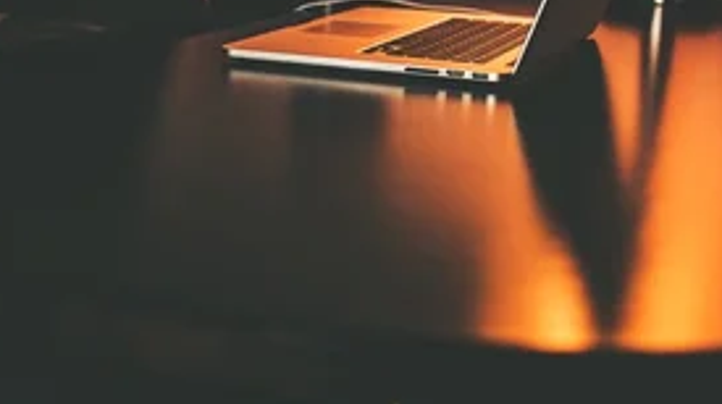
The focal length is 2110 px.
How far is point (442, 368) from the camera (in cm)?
107.4
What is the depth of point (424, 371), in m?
1.08
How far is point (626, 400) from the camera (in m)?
1.07
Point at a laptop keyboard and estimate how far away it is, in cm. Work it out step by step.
Pixel: (458, 40)
Endpoints: (366, 48), (526, 35)
Size in pixels = √((526 - 366)² + (48 - 35)²) = 161 px
Actual size ≈ 12.6 cm
Depth = focal length × actual size / size in pixels = 2110 × 12.6 / 161 = 165.1 cm
